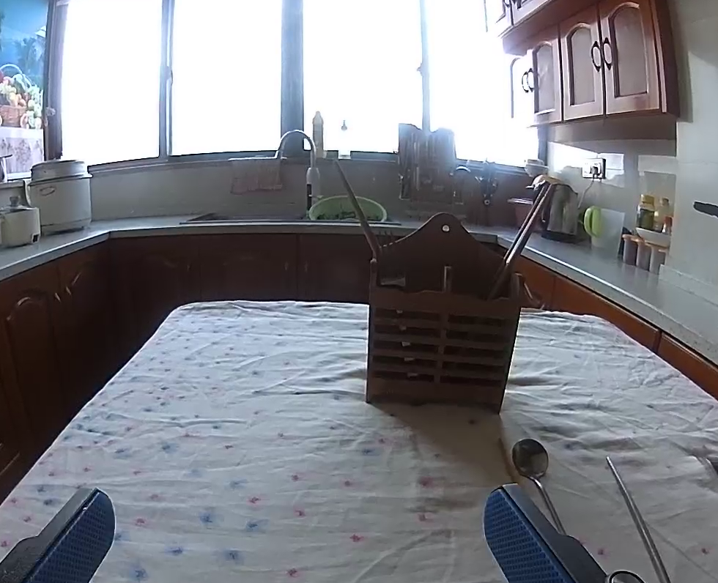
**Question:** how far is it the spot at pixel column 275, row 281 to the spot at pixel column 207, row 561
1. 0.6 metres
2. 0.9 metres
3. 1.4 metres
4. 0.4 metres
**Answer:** 3

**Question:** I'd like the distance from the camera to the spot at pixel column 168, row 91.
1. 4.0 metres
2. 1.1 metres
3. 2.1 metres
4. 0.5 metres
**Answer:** 3

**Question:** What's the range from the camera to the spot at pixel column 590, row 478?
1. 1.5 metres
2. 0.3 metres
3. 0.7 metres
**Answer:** 2

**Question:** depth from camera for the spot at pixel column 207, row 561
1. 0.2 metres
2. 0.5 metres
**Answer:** 1

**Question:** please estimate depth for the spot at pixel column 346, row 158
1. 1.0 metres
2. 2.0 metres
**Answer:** 2

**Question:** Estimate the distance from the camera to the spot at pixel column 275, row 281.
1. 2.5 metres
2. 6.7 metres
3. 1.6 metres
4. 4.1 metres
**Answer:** 3

